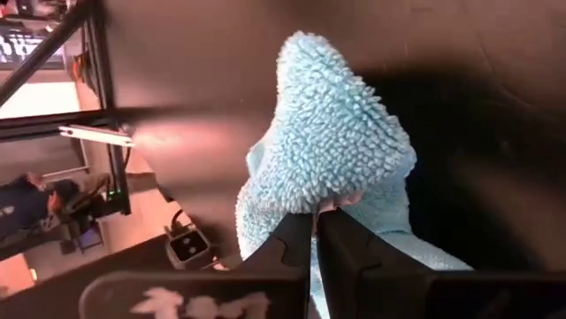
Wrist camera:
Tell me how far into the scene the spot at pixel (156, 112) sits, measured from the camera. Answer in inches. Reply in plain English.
The z-distance from the camera to the spot at pixel (156, 112) is 17.0 in.

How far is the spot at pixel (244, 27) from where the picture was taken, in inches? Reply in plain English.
From the lens, the spot at pixel (244, 27) is about 9.0 in away.

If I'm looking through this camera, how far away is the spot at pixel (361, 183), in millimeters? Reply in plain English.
Seen from the camera, the spot at pixel (361, 183) lies at a depth of 91 mm.

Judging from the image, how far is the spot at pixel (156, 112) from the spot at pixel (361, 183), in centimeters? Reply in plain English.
The actual distance between the spot at pixel (156, 112) and the spot at pixel (361, 183) is close to 41.2 cm.

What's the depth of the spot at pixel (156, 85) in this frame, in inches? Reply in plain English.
In this image, the depth of the spot at pixel (156, 85) is roughly 16.0 in.

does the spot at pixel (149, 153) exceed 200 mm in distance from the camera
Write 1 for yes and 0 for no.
1

